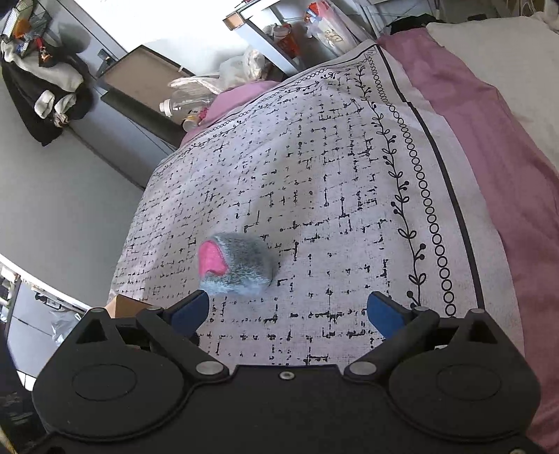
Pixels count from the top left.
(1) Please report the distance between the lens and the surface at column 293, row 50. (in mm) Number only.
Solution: 684
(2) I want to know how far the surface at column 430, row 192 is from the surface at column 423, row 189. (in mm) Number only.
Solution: 9
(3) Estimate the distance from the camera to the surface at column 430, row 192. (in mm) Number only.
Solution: 244
